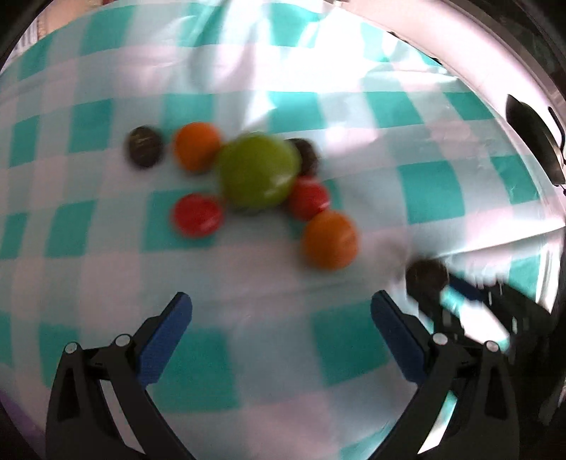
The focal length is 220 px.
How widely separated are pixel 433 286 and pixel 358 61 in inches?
10.10

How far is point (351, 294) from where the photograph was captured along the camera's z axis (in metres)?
0.157

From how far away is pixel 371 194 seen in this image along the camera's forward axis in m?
0.176

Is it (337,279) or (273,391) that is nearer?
(273,391)

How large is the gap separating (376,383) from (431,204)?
0.497ft

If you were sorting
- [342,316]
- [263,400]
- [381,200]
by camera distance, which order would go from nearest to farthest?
[263,400], [342,316], [381,200]

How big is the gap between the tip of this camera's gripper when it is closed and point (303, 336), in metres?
0.038

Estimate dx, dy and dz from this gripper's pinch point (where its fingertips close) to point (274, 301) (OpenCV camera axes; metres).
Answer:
(-0.005, 0.012, 0.012)

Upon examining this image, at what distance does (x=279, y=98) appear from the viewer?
0.655 ft

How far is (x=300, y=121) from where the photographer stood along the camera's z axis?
0.650 ft

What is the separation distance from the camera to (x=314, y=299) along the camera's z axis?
149 mm

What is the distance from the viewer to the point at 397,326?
0.254 ft

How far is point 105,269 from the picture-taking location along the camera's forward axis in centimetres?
12.0

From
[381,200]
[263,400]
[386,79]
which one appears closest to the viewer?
[263,400]

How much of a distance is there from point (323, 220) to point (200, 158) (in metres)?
0.107

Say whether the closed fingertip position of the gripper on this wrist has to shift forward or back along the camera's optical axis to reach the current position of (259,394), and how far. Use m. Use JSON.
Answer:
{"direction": "back", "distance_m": 0.022}

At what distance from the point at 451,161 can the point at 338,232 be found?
138 millimetres

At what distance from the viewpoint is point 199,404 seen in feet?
0.316

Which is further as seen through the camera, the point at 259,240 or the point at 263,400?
the point at 259,240

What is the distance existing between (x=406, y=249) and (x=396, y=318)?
11.6 centimetres

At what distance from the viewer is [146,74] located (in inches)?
5.61

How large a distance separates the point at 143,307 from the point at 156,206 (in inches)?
3.19

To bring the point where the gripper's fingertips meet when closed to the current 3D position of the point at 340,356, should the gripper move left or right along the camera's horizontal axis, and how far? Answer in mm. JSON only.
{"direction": "right", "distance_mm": 41}

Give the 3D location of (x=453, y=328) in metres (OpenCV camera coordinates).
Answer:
(0.109, 0.061, 0.097)

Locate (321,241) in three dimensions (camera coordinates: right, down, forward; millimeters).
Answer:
(25, 6, 140)

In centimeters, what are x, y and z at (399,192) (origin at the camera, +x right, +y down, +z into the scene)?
(9.9, -3.4, 16.4)

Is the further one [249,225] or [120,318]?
[249,225]
